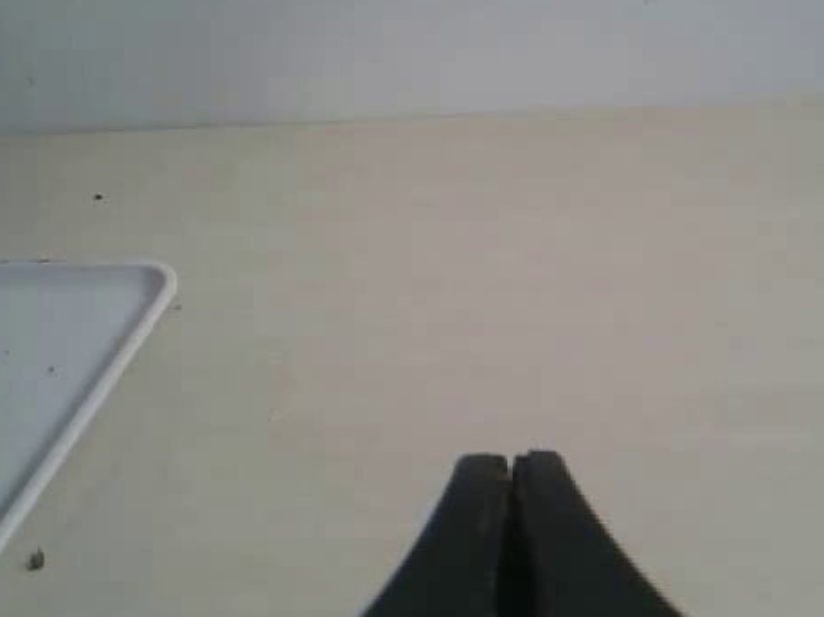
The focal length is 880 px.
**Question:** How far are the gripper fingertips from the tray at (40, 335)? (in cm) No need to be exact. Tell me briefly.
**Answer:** About 42 cm straight-line.

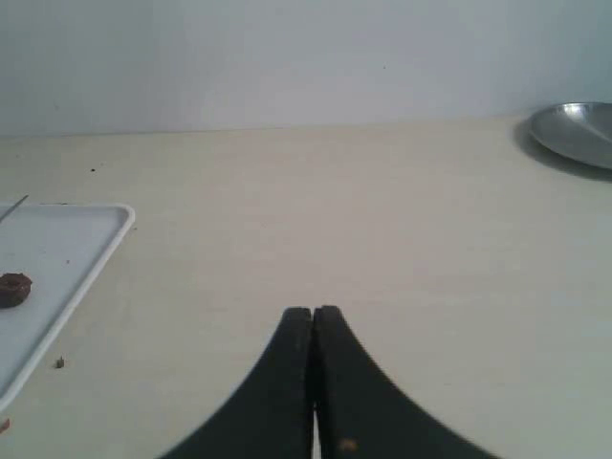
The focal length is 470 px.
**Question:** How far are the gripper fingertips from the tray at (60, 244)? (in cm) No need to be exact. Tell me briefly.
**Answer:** About 42 cm straight-line.

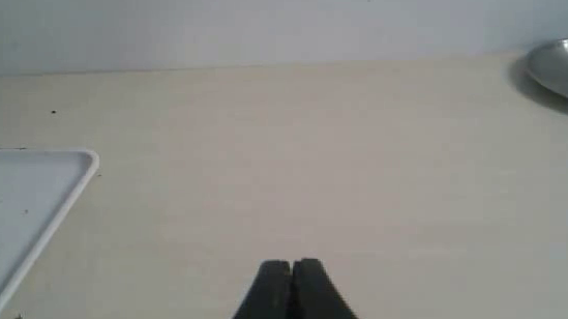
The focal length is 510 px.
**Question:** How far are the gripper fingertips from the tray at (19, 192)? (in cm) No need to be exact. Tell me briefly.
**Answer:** About 42 cm straight-line.

